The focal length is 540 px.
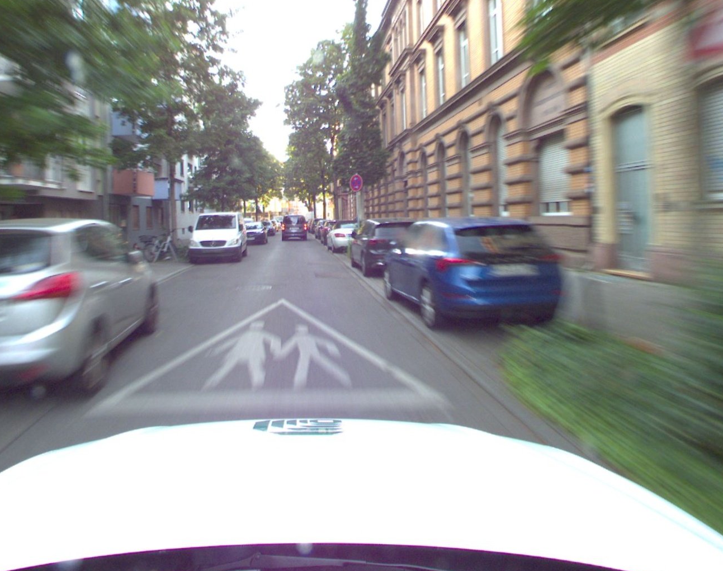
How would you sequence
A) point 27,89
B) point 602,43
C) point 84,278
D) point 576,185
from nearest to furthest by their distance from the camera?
point 84,278
point 602,43
point 27,89
point 576,185

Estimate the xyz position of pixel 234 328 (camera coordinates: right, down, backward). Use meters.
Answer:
(-1.80, 0.57, -7.43)

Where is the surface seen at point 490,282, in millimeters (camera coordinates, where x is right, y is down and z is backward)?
(1513, -68, -6970)

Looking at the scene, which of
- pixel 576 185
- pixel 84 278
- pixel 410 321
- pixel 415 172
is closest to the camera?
pixel 84 278

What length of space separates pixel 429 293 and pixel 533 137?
9.83 m

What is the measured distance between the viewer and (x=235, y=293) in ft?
35.8

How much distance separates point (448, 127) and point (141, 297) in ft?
59.7

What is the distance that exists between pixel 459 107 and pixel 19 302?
1911 cm

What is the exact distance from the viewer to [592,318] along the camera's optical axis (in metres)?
6.05

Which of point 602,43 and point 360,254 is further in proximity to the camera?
point 360,254

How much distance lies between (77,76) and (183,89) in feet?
4.05

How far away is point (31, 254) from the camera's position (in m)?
4.23

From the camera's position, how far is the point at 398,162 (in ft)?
105

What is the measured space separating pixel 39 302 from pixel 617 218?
36.9ft

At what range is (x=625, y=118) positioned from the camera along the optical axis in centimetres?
1135

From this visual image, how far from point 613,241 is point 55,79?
1087cm

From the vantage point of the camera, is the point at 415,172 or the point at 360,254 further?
the point at 415,172

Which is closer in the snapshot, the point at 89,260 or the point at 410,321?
the point at 89,260

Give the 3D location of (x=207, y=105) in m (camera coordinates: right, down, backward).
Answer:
(-6.58, -7.46, -21.54)

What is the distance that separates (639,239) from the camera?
37.4 ft

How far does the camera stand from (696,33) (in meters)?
2.89

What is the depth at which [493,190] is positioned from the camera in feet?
60.6

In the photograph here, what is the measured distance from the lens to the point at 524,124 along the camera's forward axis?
51.5 ft
